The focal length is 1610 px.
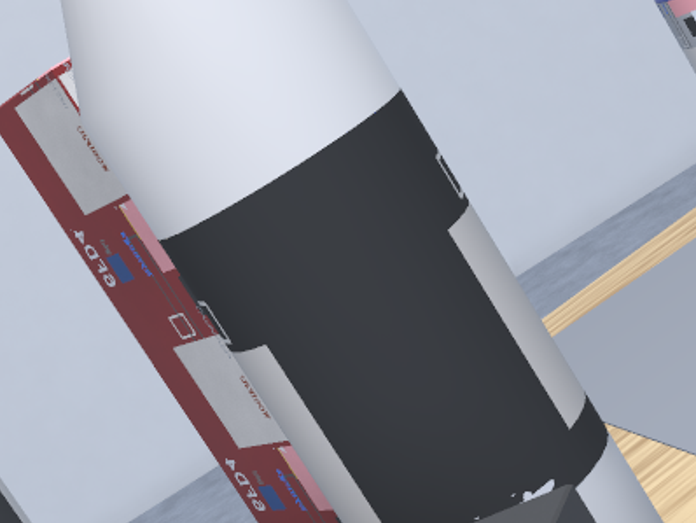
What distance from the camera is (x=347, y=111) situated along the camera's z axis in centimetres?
40.0

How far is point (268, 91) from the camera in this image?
1.286 ft

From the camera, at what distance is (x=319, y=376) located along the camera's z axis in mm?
407

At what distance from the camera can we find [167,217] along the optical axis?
16.12 inches

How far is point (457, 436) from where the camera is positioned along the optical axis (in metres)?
0.41

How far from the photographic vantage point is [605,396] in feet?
1.96

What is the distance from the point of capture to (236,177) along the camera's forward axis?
39.5cm

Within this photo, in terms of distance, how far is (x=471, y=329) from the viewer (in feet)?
1.34
